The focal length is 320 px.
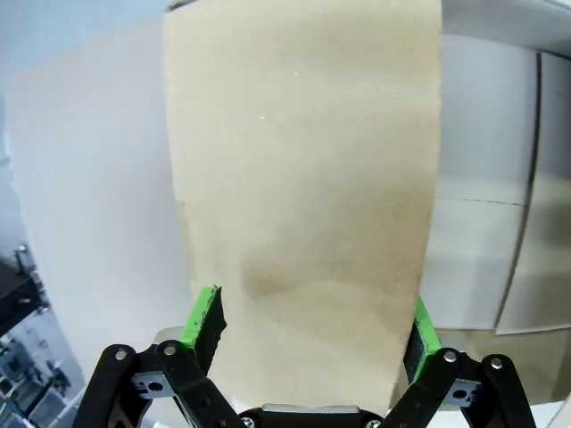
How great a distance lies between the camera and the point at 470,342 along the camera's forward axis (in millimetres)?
244

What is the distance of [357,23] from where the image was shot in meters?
0.09

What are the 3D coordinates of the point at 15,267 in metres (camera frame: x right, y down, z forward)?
(-2.112, 0.384, 1.871)

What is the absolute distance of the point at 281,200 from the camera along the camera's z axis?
0.419ft

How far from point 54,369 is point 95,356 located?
10.075 ft

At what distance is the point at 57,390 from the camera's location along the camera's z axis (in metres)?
2.56

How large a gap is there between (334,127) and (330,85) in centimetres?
1.5

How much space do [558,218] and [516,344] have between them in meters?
0.12

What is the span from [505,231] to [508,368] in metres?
0.17

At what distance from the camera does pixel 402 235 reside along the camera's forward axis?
0.11 meters

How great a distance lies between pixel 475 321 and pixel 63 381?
3643 mm

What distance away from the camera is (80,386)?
237.6cm

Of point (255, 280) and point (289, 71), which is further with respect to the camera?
point (255, 280)

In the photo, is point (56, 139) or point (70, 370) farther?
point (70, 370)

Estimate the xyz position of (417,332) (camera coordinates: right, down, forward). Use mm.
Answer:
(51, 44, 114)

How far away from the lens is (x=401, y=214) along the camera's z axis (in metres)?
0.11

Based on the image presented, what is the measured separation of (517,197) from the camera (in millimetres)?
208

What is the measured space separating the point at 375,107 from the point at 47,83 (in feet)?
1.25

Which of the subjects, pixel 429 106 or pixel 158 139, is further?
pixel 158 139

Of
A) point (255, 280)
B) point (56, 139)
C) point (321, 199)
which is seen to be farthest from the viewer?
point (56, 139)

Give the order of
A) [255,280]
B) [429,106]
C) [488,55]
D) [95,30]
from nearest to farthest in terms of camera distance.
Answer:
[429,106] < [255,280] < [488,55] < [95,30]

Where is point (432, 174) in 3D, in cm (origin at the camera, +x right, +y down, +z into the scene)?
(4.9, -1.5, 10.0)

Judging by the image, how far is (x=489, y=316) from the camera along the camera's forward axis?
24.6cm
